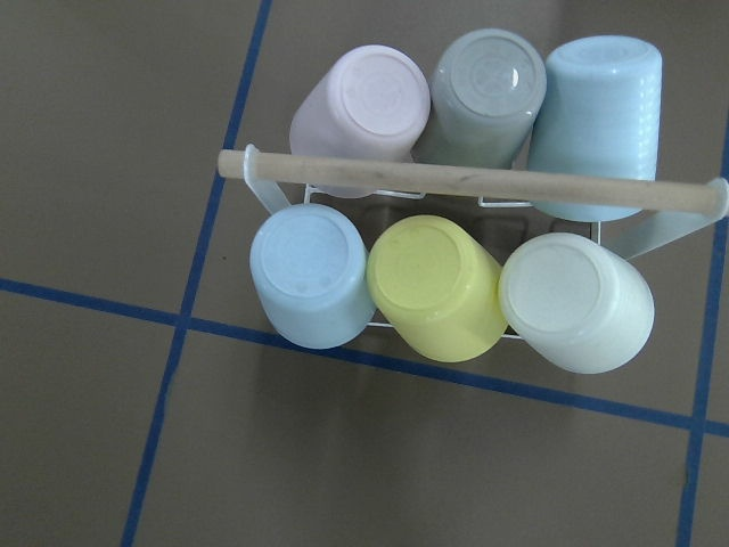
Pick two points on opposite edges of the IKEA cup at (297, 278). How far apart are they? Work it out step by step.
Actual size ≈ 5.4 cm
Edges: (255, 285), (364, 267)
Size in pixels = sqrt((364 - 255)^2 + (285 - 267)^2) = 110 px
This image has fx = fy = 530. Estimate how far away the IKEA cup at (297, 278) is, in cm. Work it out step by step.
Depth = focal length * actual size / size in pixels = 530 * 5.4 / 110 = 26.0 cm
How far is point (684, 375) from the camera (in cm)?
39.5
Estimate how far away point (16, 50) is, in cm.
46.9
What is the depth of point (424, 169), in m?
0.248
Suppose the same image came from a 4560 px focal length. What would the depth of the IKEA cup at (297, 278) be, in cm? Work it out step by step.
Depth = focal length * actual size / size in pixels = 4560 * 5.4 / 110 = 223.9 cm
